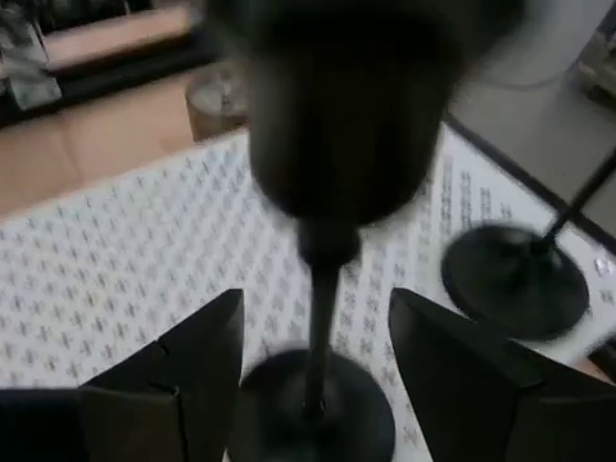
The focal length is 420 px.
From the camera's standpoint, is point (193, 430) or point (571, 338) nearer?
point (193, 430)

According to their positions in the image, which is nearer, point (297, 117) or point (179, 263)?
point (297, 117)

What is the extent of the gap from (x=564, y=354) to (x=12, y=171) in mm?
510

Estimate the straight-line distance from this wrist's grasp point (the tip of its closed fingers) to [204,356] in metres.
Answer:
0.04

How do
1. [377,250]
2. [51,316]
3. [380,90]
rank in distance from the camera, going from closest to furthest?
1. [380,90]
2. [51,316]
3. [377,250]

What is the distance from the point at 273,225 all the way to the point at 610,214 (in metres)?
1.77

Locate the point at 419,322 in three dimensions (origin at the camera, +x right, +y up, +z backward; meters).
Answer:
(0.023, -0.019, -0.089)

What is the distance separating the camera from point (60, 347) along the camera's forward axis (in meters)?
0.18

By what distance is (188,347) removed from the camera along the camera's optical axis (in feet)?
0.23

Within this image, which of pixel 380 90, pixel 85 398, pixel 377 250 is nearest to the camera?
pixel 85 398

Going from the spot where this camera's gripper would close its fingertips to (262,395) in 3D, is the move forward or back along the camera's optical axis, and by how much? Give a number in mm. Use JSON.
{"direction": "forward", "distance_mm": 58}

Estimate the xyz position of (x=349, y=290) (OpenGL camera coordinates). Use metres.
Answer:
(0.021, -0.030, -0.214)

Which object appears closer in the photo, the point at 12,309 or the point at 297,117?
the point at 297,117

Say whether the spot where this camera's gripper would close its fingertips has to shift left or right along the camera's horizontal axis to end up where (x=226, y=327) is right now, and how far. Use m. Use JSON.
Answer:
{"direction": "left", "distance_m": 0.018}

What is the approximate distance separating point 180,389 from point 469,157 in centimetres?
26.4

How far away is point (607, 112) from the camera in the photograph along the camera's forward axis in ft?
6.62

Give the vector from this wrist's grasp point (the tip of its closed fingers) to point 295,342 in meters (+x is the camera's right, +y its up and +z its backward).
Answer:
(-0.007, -0.033, -0.085)

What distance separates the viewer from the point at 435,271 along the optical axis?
0.22 metres

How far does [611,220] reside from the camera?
1.59m

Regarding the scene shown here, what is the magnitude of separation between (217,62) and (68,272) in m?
0.44

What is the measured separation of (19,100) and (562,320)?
56.2 centimetres

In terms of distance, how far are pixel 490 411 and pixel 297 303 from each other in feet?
0.48

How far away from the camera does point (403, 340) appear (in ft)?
0.32

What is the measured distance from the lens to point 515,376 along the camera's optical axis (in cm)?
6.4

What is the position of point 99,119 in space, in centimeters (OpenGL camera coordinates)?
(-25.4, 13.5, -48.4)

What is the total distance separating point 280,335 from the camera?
19.6cm

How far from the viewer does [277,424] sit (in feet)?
0.52
